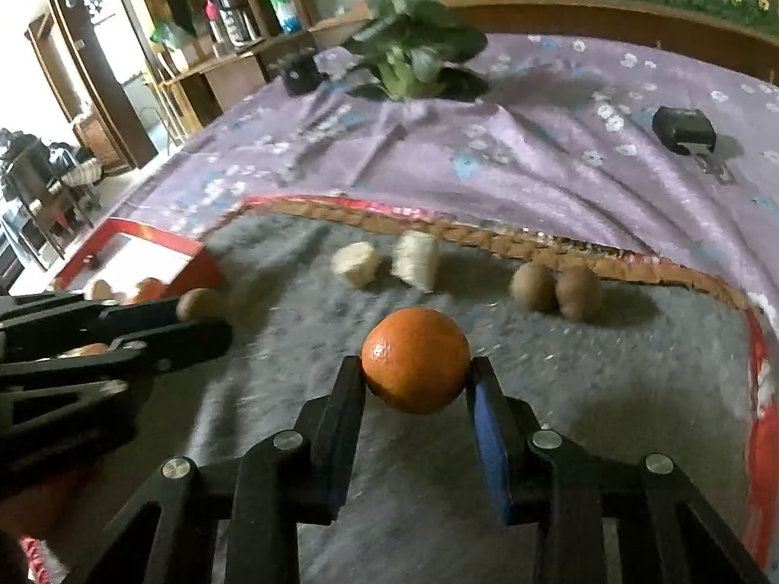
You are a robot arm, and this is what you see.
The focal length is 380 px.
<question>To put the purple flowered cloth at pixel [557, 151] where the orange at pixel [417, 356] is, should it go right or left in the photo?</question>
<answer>left</answer>
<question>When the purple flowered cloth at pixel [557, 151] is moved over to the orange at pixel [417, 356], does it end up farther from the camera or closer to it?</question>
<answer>closer</answer>
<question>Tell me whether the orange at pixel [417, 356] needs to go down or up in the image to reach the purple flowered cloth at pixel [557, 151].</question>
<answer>up</answer>
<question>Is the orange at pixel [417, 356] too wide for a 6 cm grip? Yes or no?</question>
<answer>no</answer>
